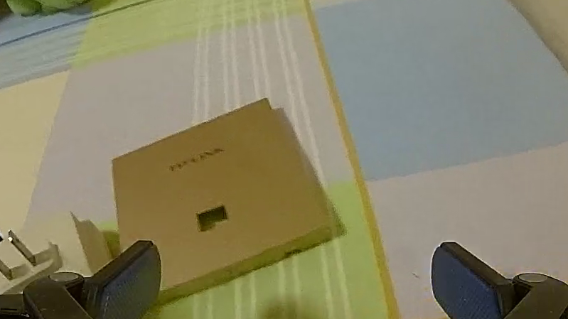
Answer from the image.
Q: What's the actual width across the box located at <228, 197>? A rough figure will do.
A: 9 centimeters
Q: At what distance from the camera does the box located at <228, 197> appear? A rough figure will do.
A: 22 centimeters
